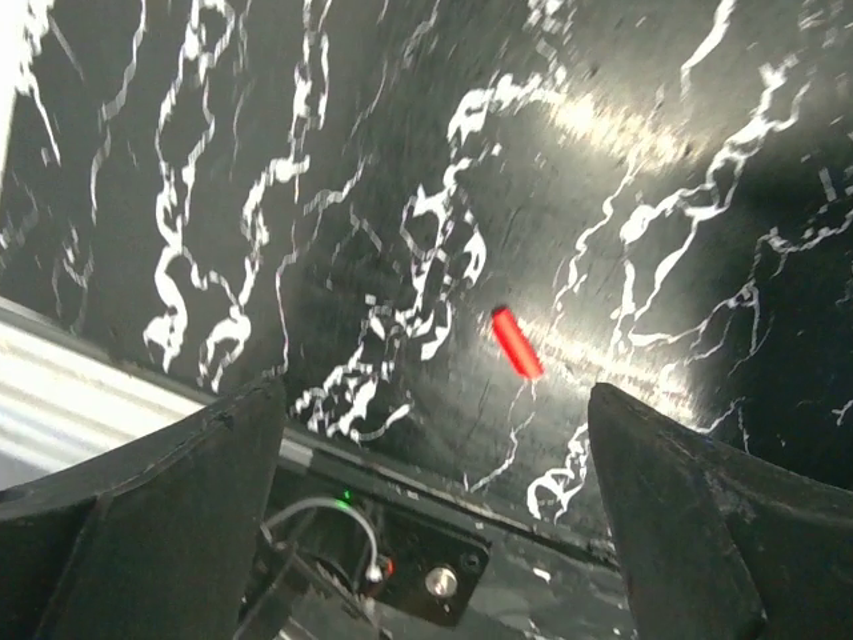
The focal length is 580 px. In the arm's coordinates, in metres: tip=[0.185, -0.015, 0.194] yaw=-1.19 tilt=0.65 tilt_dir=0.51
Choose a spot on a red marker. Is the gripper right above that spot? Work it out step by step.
Red marker: at (504, 326)
Where the gripper would land: (468, 283)
Gap right in the picture: about 0.020 m
Gap up in the picture: about -0.022 m
Picture right, in the arm's axes = (cos(yaw), sin(yaw)) = (cos(-1.19), sin(-1.19)) = (0.372, -0.928)
Picture up, in the arm's axes = (-sin(yaw), cos(yaw)) = (0.928, 0.372)
Move = gap right * picture right + gap up * picture up = 0.020 * (0.372, -0.928) + (-0.022) * (0.928, 0.372) = (-0.013, -0.027) m
New position = tip + move = (0.185, -0.015) + (-0.013, -0.027) = (0.172, -0.042) m
Distance to move = sqrt((-0.013)^2 + (-0.027)^2) = 0.030 m
Lined up (within 0.02 m)? 0.030 >= 0.02, so no
